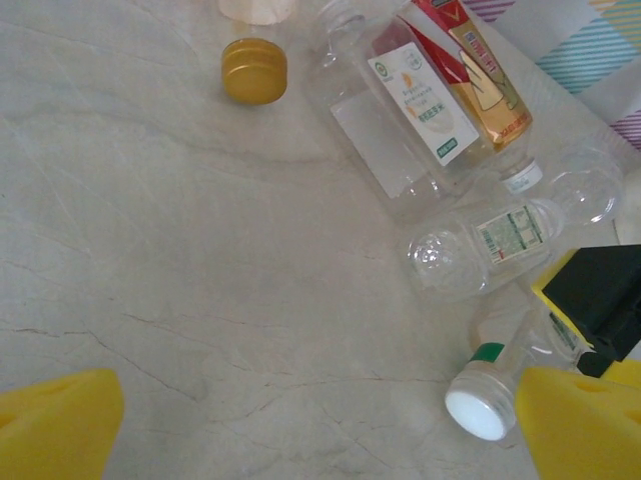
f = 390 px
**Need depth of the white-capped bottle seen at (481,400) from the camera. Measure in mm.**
The depth is 229 mm.

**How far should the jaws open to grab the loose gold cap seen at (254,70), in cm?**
3.8 cm or so.

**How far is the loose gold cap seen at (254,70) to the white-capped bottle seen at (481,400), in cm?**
Straight line: 23.3 cm.

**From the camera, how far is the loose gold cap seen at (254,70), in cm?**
It's about 22.4 cm away.

